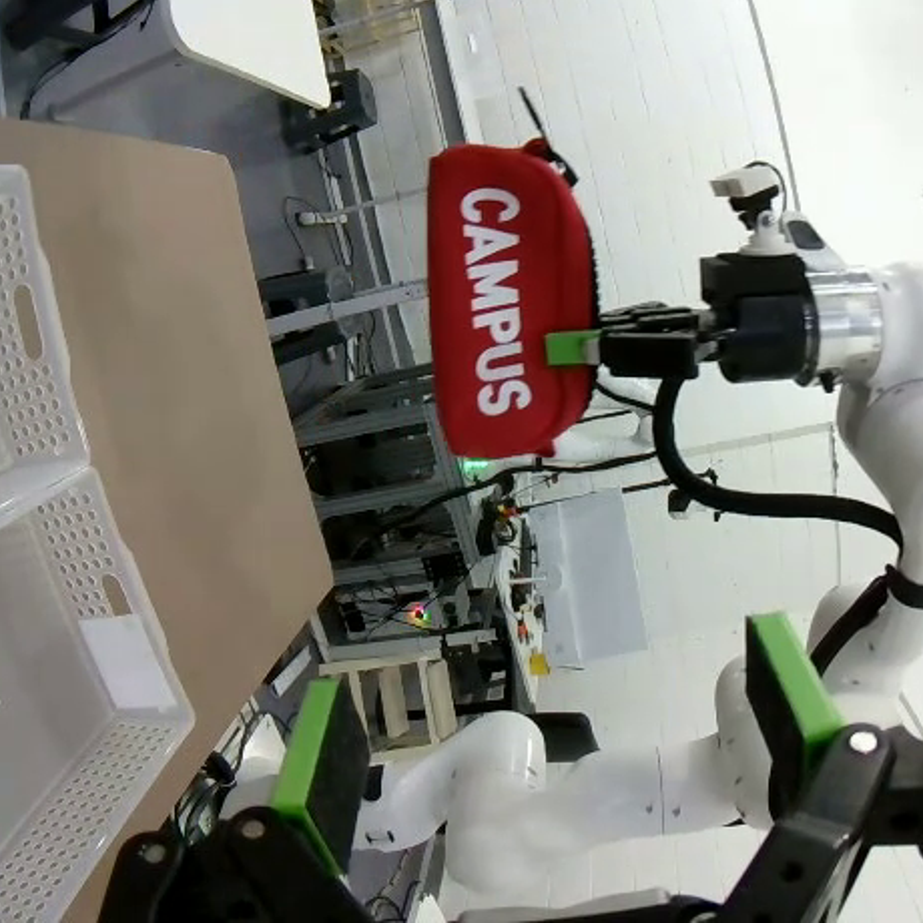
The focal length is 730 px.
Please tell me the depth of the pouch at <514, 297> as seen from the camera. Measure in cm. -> About 46.1 centimetres
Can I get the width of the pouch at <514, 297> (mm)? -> About 107 millimetres
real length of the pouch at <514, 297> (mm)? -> About 202 millimetres
